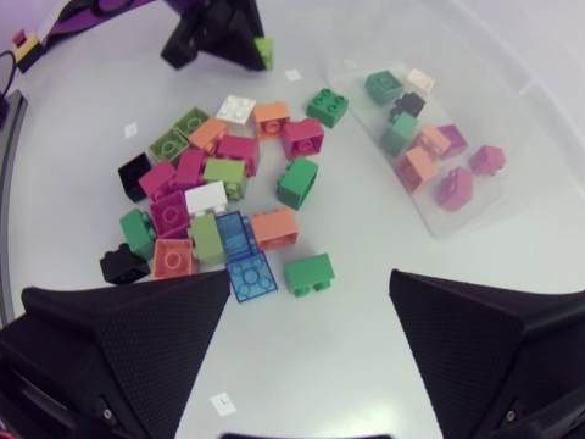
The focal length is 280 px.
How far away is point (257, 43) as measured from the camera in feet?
0.754

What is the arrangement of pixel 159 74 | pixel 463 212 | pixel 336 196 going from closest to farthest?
pixel 463 212 < pixel 336 196 < pixel 159 74

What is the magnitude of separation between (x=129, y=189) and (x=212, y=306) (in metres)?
0.175

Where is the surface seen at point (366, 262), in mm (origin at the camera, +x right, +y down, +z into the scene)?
(62, 37, 227)

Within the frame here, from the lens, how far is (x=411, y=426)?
6.90 inches

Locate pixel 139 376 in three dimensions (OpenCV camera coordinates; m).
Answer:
(-0.036, 0.037, 0.050)

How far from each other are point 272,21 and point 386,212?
0.334 metres

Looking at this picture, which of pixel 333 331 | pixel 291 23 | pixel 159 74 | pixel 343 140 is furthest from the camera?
pixel 291 23

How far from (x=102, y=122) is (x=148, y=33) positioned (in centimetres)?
19.3

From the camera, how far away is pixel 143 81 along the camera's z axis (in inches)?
11.30

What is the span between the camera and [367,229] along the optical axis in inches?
9.33

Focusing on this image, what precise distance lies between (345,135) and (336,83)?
0.065 meters

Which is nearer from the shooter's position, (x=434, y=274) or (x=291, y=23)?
(x=434, y=274)

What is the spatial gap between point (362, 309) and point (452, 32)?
206 mm

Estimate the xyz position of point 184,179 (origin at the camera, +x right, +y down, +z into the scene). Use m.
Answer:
(-0.086, -0.031, 0.208)

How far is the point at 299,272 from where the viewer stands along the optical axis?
0.622 feet

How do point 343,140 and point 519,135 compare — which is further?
point 343,140

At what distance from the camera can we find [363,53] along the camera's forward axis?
0.207 m

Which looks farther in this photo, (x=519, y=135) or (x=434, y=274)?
(x=434, y=274)

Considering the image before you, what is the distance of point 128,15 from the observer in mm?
358

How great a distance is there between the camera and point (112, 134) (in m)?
0.257

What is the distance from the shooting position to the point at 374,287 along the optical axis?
22.0 cm
